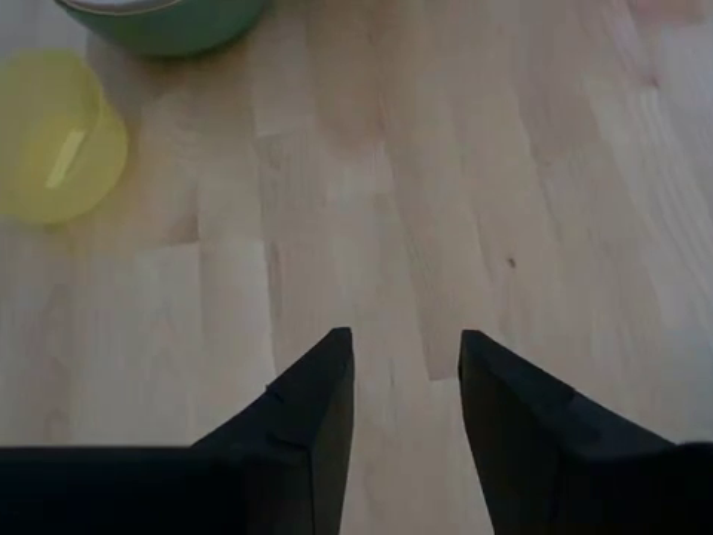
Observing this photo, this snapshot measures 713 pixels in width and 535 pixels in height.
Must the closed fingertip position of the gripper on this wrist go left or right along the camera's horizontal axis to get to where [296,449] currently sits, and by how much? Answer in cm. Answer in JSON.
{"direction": "left", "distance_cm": 1.8}

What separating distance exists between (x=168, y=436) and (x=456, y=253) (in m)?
0.20

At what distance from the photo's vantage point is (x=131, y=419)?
283mm

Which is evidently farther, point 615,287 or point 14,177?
point 14,177

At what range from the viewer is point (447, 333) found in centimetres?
27.5

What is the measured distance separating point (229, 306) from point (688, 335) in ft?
0.85

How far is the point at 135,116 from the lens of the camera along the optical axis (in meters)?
0.35

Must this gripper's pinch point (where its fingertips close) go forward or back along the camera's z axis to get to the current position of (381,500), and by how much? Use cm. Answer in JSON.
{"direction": "forward", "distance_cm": 14.4}

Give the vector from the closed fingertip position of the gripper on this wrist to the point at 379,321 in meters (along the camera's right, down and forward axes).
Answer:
(0.003, 0.012, 0.172)

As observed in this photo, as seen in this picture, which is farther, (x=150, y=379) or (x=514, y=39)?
(x=514, y=39)

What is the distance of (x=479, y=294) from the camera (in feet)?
0.91

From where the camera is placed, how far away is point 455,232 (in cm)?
29.2

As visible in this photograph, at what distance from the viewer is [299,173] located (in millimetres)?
317

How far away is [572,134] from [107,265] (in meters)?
0.31

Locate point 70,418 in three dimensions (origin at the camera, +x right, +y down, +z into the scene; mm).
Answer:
(-172, 91, 288)

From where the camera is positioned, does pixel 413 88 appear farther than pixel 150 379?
Yes

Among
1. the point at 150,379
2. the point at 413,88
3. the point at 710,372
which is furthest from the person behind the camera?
the point at 413,88

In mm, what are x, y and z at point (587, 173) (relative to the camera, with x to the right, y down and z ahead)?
(140, -57, 292)

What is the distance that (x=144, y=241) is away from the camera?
0.32 m

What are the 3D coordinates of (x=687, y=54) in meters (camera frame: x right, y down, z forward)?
(0.212, -0.137, 0.307)

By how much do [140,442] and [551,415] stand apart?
10.76 inches

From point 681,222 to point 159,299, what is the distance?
31.5cm

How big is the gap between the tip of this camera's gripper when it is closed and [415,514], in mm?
179

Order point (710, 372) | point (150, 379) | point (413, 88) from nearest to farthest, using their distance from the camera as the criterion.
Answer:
point (710, 372)
point (150, 379)
point (413, 88)

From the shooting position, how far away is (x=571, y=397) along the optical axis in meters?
0.07

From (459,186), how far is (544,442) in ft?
0.82

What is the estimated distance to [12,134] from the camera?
0.34 meters
